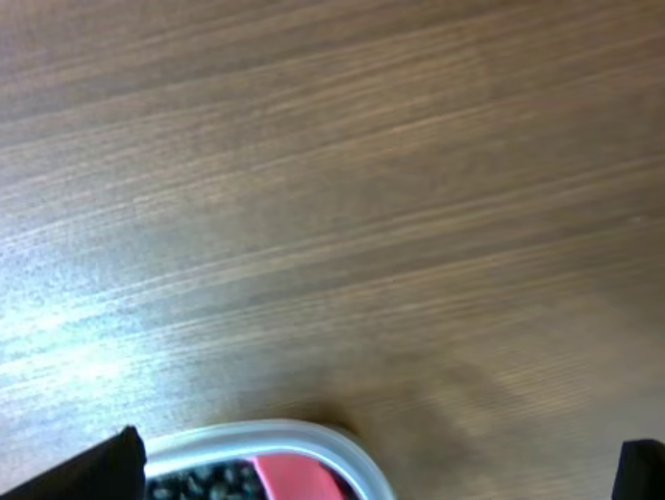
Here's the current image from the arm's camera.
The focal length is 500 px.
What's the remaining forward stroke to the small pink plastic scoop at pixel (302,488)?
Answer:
8.4 cm
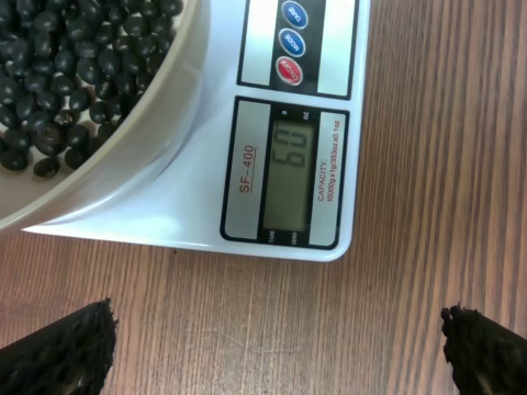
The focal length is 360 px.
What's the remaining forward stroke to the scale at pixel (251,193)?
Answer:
7.8 cm
